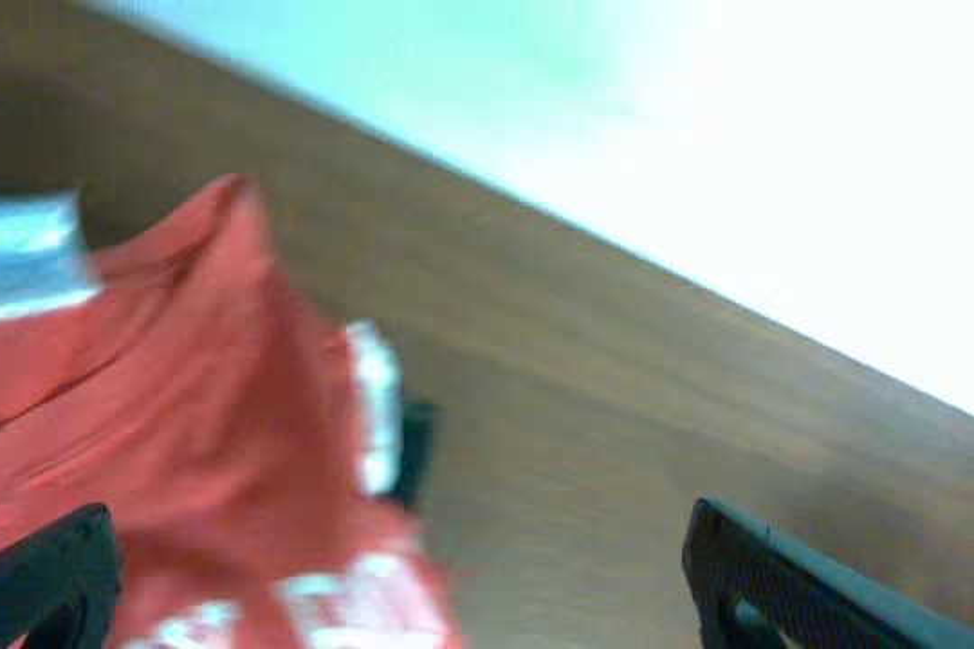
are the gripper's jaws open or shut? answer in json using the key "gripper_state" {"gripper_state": "open"}
How far does the TCP still need to travel forward to reach the level of the spot at (98, 433)? ~0.10m
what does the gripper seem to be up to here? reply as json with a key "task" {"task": "probably picking up or handling the item on the wooden surface"}
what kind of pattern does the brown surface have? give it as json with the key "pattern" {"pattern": "wood grain"}
how much left or right till im lined up with the spot at (98, 433) left: 0.11m
